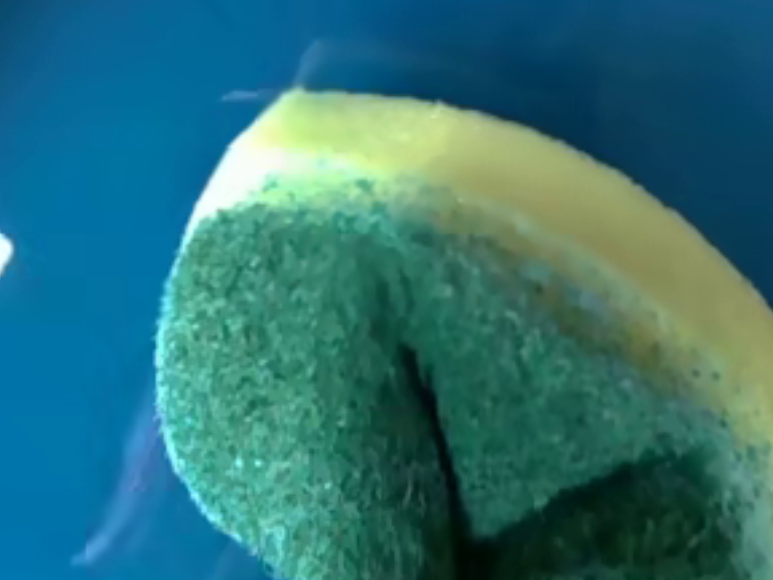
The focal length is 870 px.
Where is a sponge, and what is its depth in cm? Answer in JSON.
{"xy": [420, 251], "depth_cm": 6.9}
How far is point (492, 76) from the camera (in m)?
0.104
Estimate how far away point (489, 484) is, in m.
0.076
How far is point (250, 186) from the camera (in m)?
0.070
